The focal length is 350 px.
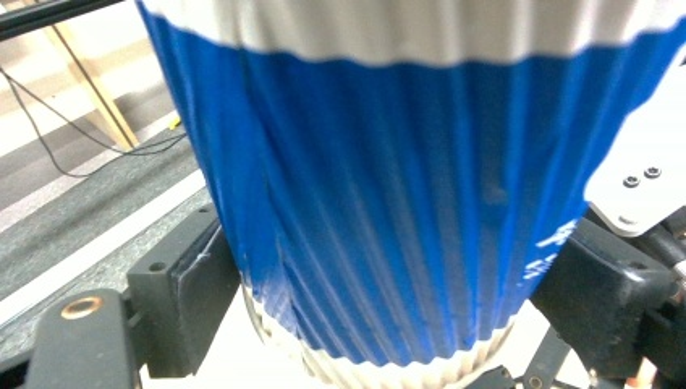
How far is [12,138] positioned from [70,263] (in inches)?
18.71

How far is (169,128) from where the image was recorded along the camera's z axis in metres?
1.654

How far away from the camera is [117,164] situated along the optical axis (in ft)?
4.920

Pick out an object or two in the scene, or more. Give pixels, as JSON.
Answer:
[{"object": "ribbed blue wall", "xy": [389, 201]}]

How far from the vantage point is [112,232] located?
1.289 metres

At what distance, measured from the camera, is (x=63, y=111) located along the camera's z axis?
1.300 metres

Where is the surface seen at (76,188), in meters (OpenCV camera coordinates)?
(-1.080, -0.025, 1.411)

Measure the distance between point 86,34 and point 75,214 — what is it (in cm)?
66.4

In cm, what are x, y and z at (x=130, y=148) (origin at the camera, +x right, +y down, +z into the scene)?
(-95.0, -20.7, 155.5)

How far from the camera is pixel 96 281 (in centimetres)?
116.4

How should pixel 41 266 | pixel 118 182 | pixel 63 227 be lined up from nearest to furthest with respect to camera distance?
1. pixel 41 266
2. pixel 63 227
3. pixel 118 182

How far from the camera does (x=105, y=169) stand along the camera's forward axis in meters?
1.480

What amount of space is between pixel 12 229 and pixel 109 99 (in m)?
0.594

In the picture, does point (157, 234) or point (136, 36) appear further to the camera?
point (136, 36)

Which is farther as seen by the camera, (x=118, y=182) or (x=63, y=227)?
(x=118, y=182)

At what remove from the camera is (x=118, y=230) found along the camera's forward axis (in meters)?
1.292

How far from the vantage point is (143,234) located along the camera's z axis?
1.288m

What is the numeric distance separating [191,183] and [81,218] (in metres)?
0.412
